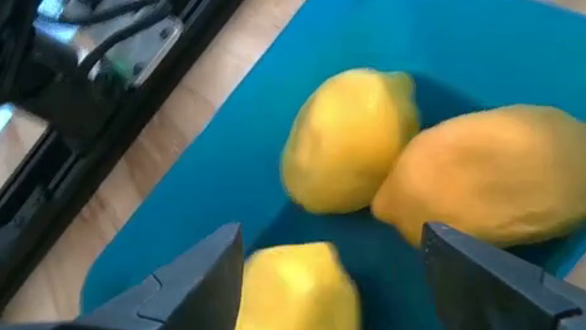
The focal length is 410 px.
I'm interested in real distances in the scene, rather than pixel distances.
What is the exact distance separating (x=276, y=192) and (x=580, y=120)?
12.2 cm

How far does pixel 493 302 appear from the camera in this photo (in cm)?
7.3

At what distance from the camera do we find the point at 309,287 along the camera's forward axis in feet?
0.427

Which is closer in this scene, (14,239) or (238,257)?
(238,257)

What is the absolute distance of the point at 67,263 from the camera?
0.946 ft

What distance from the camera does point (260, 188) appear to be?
0.186 metres

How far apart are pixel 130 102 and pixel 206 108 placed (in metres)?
0.056

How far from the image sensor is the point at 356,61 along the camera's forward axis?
0.177 meters

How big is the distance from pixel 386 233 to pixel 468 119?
0.219 ft

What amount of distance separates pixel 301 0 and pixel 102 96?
5.68 inches

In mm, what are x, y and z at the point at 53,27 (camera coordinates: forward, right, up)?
(328, -191, 110)

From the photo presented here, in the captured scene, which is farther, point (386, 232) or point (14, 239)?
point (14, 239)

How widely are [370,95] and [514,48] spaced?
0.164ft

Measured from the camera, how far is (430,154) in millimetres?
130

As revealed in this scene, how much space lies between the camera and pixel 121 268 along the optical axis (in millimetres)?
172

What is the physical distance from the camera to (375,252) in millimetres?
176

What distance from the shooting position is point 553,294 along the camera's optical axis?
0.066 m

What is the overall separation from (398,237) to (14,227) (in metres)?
0.265

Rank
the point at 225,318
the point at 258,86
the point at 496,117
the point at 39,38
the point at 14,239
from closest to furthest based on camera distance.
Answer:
1. the point at 225,318
2. the point at 496,117
3. the point at 258,86
4. the point at 39,38
5. the point at 14,239

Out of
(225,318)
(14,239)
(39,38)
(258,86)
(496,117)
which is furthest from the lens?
(14,239)

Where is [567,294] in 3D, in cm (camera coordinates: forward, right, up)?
(6.7, 4.6, -2.2)

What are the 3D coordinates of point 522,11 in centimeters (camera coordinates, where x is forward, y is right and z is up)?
(12.1, 6.9, 4.6)

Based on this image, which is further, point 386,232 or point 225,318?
point 386,232
